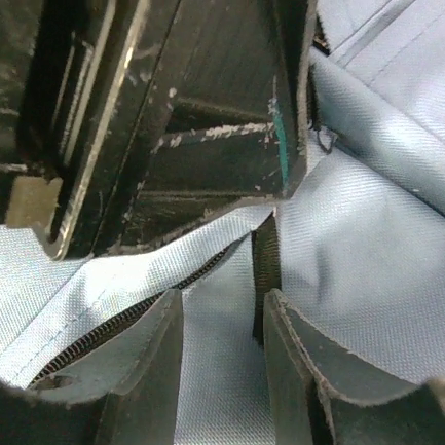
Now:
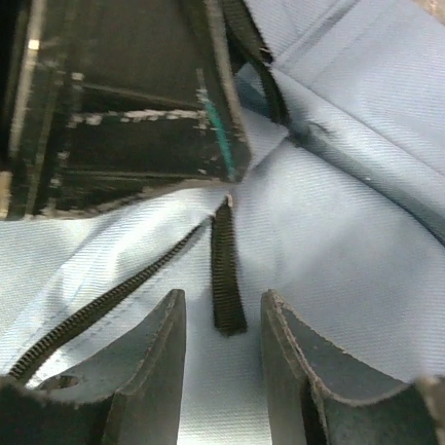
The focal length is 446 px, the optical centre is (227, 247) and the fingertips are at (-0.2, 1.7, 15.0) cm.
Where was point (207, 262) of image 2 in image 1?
[247, 271]
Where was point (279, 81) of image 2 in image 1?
[335, 78]
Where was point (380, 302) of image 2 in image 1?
[429, 322]
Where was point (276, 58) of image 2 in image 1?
[333, 51]
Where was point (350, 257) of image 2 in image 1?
[398, 276]
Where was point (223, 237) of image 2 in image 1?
[266, 249]
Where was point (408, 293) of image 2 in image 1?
out of view
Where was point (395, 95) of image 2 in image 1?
out of view
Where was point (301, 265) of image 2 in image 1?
[346, 282]
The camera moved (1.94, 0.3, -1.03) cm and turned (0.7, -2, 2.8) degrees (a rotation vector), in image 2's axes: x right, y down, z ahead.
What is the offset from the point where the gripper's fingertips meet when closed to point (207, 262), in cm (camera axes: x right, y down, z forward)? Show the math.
Same point in image 1: (247, 271)
Lens distortion: small
With the camera's turn undone = (247, 271) rotated by (-0.7, 2, -2.8) degrees = (264, 275)
Parallax in x = 264 − 207 = 57 px
Pixels from centre = 264 − 227 = 37 px
Depth = (focal length × move right − pixels from centre × move ahead) ÷ parallax = (446 × 1.94 − 37 × (-1.03)) ÷ 57 = (865.24 − (-38.11)) ÷ 57 = 903.35 ÷ 57 = 15.8 cm
Right of the camera = (x − centre x) × depth ÷ focal length = (207 − 227) × 15.8 ÷ 446 = -0.7 cm
Down from the camera = (y − centre y) × depth ÷ focal length = (262 − 247) × 15.8 ÷ 446 = 0.5 cm
Offset = (right, down, depth) − fingertips = (-0.7, 0.5, 15.8) − (-0.2, 1.7, 15.0) = (-0.5, -1.2, 0.8) cm
Between the fingers? maybe
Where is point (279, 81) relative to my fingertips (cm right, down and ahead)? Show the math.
Same point in image 1: (335, 78)
Lens distortion: small
With the camera's turn undone = (335, 78) rotated by (-0.7, 2, -2.8) degrees = (343, 77)
Parallax in x = 343 − 279 = 64 px
Pixels from centre = 343 − 227 = 116 px
Depth = (focal length × move right − pixels from centre × move ahead) ÷ parallax = (446 × 1.94 − 116 × (-1.03)) ÷ 64 = (865.24 − (-119.48)) ÷ 64 = 984.72 ÷ 64 = 15.4 cm
Right of the camera = (x − centre x) × depth ÷ focal length = (279 − 227) × 15.4 ÷ 446 = 1.8 cm
Down from the camera = (y − centre y) × depth ÷ focal length = (81 − 247) × 15.4 ÷ 446 = -5.7 cm
Offset = (right, down, depth) − fingertips = (1.8, -5.7, 15.4) − (-0.2, 1.7, 15.0) = (2.0, -7.4, 0.4) cm
Between the fingers? no
